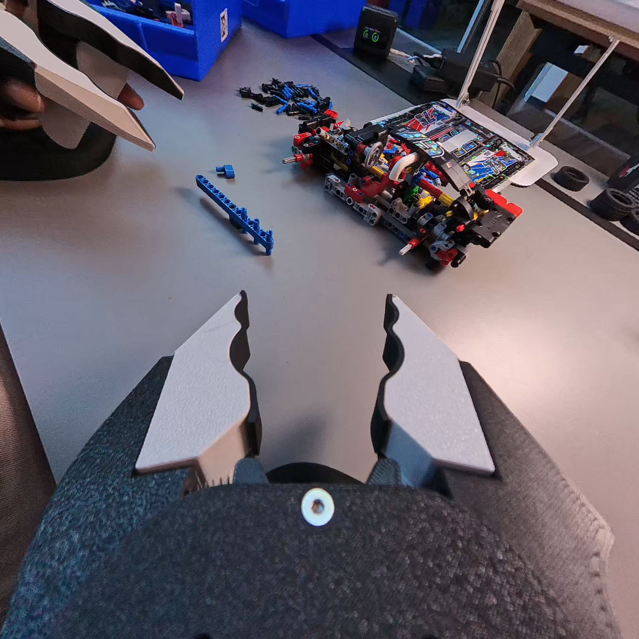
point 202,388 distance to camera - 7.8 cm
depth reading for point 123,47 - 21.2 cm
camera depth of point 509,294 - 25.9 cm
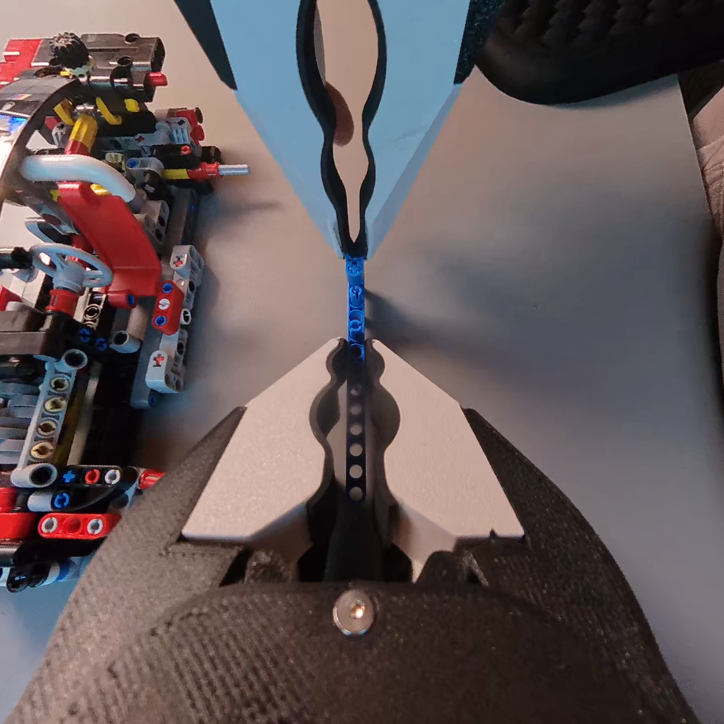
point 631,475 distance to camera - 13.8 cm
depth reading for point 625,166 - 19.3 cm
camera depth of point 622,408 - 14.8 cm
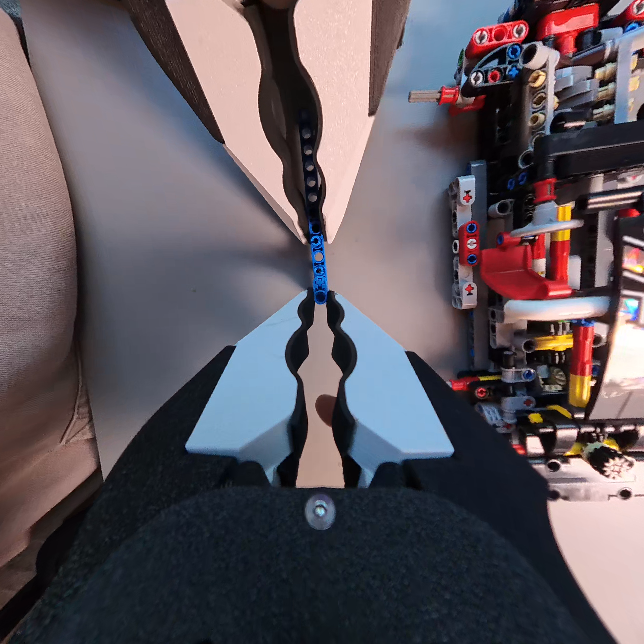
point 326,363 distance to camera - 18.2 cm
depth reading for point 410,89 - 15.0 cm
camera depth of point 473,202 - 14.3 cm
